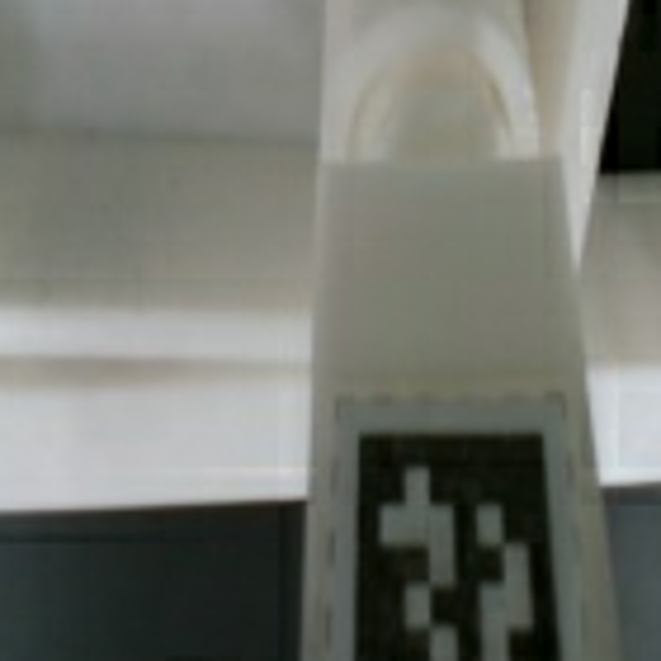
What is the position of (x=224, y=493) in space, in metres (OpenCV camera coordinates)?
(-0.020, 0.018, 0.147)

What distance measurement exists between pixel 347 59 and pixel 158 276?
0.05m

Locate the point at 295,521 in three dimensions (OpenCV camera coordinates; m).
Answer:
(-0.010, 0.029, 0.205)

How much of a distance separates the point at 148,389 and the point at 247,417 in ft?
0.06

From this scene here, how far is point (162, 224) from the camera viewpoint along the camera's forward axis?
0.450ft

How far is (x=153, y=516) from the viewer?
0.677ft

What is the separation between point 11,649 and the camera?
0.778 ft

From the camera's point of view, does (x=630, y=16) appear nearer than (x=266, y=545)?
Yes

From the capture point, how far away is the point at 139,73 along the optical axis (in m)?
0.14

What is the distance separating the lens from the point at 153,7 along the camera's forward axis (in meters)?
0.14

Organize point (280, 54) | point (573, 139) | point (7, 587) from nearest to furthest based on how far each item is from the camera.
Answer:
point (573, 139) → point (280, 54) → point (7, 587)

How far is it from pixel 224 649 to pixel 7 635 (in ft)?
0.21

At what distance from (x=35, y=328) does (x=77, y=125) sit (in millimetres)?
25

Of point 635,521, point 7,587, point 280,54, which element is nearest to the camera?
point 280,54

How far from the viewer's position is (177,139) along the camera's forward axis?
5.72 inches

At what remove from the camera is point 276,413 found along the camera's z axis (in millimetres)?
137

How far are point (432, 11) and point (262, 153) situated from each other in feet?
0.19

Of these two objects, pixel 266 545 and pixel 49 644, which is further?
pixel 49 644

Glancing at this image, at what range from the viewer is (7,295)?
132mm

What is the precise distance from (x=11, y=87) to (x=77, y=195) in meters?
0.02

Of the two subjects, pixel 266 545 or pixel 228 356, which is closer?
pixel 228 356

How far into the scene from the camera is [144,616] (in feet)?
0.74

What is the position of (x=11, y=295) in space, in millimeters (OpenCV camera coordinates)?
(-53, -3, 132)
